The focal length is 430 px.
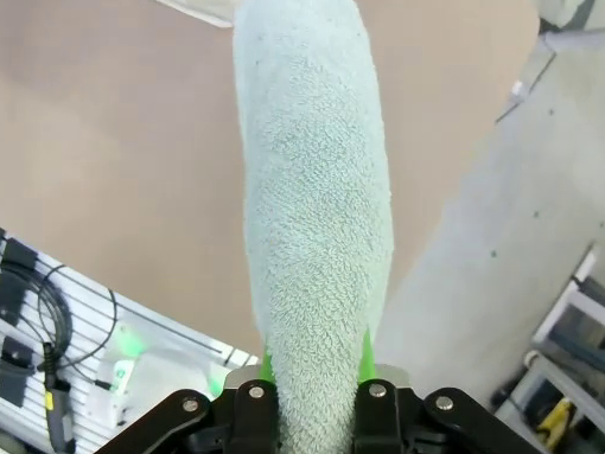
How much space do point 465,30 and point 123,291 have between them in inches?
20.70

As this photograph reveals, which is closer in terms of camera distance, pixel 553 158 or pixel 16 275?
pixel 16 275

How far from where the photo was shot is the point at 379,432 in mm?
90

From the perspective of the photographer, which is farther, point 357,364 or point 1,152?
point 1,152

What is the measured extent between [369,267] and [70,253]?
461 millimetres

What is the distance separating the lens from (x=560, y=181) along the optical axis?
1.54 m

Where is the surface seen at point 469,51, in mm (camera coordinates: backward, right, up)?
(-471, 203, 215)

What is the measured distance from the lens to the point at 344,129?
0.472ft

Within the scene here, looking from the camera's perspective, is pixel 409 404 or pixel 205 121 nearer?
pixel 409 404

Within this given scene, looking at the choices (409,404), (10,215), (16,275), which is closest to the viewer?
(409,404)

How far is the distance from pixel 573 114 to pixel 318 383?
71.79 inches

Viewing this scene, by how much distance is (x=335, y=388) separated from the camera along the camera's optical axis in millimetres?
108

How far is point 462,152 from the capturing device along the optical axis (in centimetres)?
50.3

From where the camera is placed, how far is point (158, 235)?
0.48 metres

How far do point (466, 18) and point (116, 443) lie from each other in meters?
0.54

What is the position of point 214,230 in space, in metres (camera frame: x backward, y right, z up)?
(-0.491, -0.102, -0.004)

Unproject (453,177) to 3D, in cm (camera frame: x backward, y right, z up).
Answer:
(-51.0, 18.7, 6.2)

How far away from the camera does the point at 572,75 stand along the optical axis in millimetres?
1432

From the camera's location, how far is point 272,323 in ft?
0.40

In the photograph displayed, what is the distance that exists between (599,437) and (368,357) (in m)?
2.52

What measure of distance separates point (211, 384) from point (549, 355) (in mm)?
1679

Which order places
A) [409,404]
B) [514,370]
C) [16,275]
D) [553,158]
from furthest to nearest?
[514,370]
[553,158]
[16,275]
[409,404]

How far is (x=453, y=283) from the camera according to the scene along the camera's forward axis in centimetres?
158.7
